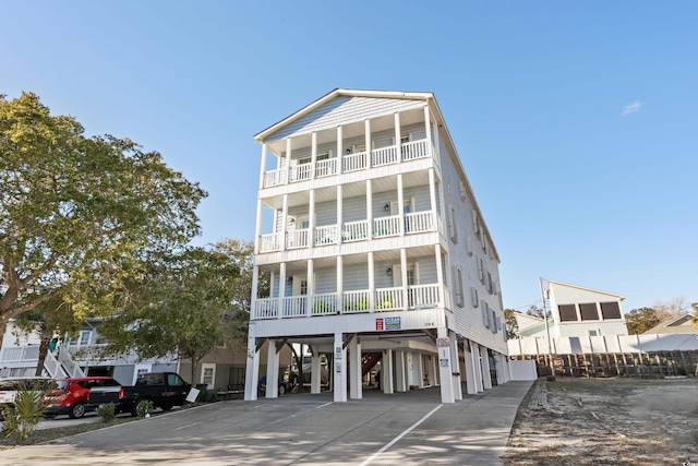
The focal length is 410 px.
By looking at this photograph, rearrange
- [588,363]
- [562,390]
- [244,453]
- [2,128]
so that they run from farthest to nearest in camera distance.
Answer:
1. [588,363]
2. [562,390]
3. [2,128]
4. [244,453]

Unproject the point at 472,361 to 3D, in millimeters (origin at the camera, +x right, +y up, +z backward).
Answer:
(6112, -6354, -20359)

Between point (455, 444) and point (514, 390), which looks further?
point (514, 390)

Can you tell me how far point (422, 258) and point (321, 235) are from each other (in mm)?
4766

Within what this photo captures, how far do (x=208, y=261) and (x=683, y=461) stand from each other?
1415 centimetres

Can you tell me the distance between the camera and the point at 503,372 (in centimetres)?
3266

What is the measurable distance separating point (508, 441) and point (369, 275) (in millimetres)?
9608

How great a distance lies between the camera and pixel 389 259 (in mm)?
18891

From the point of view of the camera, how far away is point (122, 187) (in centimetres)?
1238

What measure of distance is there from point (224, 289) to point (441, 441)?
959cm

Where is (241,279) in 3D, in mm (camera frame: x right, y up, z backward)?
(-6399, -2794, -24562)

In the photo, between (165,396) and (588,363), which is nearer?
(165,396)

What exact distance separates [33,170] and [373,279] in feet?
38.2

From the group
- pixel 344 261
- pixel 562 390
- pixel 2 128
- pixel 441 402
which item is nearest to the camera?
pixel 2 128

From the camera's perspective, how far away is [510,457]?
7117 mm

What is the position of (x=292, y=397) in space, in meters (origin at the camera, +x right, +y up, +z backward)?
(-2.48, -7.27, -18.20)

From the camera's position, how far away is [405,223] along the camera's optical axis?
1764 centimetres

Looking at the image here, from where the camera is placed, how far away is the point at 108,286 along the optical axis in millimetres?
12898

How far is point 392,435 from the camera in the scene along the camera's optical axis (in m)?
9.41

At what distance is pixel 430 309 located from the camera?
15.8 metres

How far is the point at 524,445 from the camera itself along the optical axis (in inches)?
316

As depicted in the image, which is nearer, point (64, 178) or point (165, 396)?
point (64, 178)

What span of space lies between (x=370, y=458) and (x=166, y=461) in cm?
382
